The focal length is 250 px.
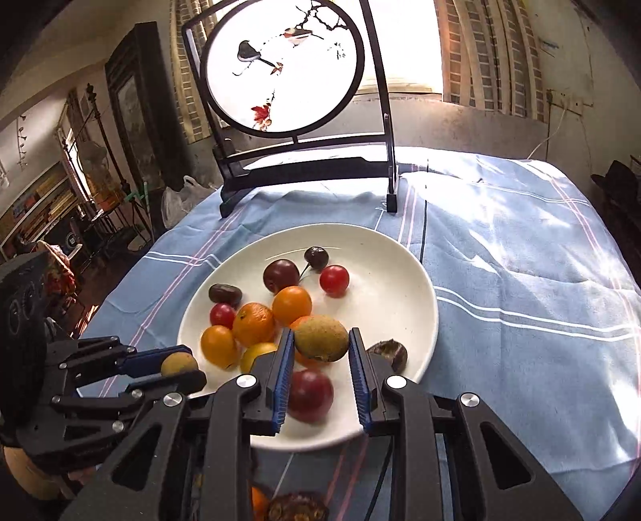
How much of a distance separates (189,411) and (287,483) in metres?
0.136

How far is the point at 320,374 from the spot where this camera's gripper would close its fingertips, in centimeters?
4.9

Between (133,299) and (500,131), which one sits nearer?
(133,299)

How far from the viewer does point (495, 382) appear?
154mm

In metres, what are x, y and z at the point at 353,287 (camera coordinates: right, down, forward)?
(0.033, 0.016, 0.259)

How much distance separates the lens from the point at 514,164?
1.395 ft

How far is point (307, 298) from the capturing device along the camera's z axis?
8.94 inches

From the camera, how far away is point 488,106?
0.550 meters

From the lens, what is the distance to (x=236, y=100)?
14.10 inches

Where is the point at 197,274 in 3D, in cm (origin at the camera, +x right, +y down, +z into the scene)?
(-18.1, 0.2, 32.7)

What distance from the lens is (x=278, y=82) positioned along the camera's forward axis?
1.084ft

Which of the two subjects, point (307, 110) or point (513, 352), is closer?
point (513, 352)

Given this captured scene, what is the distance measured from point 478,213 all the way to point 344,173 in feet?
0.802

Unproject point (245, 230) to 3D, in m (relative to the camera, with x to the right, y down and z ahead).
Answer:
(-0.128, -0.071, 0.395)

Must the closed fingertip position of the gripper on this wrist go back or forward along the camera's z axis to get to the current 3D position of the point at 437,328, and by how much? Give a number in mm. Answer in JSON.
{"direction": "forward", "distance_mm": 45}

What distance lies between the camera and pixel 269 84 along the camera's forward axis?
33.4cm

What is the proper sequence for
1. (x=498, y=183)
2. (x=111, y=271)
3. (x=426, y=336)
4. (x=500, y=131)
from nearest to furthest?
1. (x=426, y=336)
2. (x=498, y=183)
3. (x=500, y=131)
4. (x=111, y=271)

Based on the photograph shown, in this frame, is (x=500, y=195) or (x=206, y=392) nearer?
(x=206, y=392)

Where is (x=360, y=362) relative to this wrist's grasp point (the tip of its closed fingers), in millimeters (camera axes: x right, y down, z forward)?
(14, 0, -34)

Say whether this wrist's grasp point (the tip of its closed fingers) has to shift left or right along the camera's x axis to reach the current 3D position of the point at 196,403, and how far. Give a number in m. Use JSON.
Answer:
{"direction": "left", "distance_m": 0.046}

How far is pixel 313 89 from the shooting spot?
1.093ft

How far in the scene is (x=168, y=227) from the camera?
109.8cm

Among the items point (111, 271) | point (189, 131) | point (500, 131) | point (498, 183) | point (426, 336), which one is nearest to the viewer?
point (426, 336)

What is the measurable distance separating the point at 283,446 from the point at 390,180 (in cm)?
37.4

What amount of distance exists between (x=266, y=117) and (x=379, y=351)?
1.399 feet

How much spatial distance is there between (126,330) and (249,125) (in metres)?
0.418

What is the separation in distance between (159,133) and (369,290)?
1.604 m
